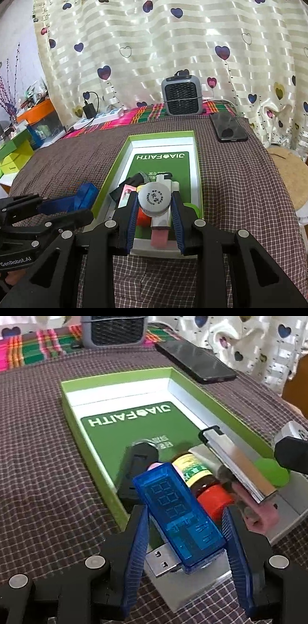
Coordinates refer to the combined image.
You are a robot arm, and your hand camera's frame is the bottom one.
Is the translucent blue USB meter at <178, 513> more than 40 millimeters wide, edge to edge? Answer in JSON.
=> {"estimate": false}
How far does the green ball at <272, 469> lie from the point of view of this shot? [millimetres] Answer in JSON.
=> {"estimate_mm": 212}
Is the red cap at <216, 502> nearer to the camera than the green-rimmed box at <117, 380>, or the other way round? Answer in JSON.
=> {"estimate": "red cap"}
